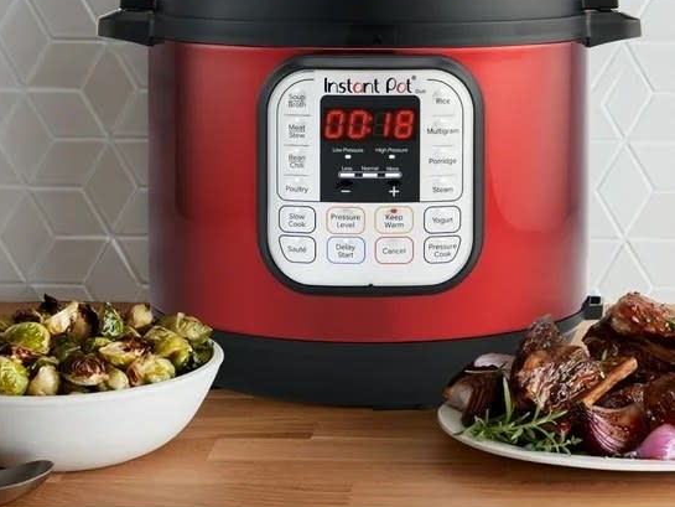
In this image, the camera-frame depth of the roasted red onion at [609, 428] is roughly 1.16 m.
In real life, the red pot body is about 0.26 m long.
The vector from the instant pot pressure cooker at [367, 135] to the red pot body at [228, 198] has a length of 0.09 m.
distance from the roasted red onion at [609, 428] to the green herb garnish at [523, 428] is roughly 0.05 m
